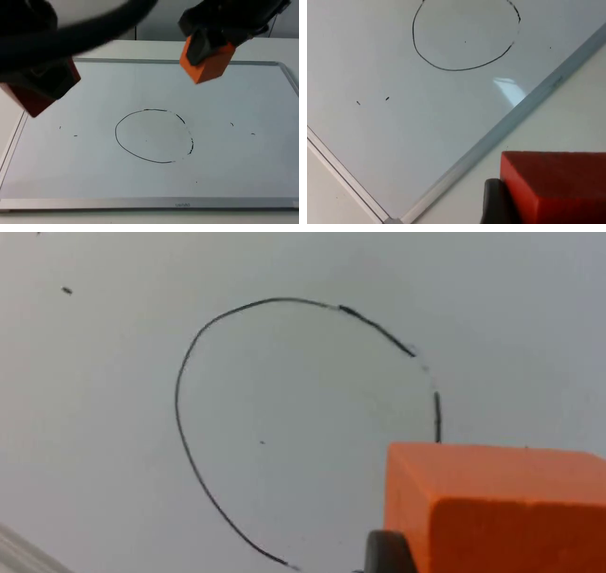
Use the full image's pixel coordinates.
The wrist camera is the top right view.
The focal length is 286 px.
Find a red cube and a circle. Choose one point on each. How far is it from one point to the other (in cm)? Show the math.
Red cube: pixel (554, 187), depth ≈ 8.5 cm
Circle: pixel (465, 37), depth ≈ 39.1 cm
Difference in the image plane ≈ 13.0 cm
Depth difference = 39.1 − 8.5 = 30.6 cm
Straight-line distance = √(difference in the image plane² + depth difference²) = √(13.0² + 30.6²) = 33.2 cm
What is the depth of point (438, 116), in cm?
37.8
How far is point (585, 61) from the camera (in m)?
0.40
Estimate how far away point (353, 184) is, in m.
0.37
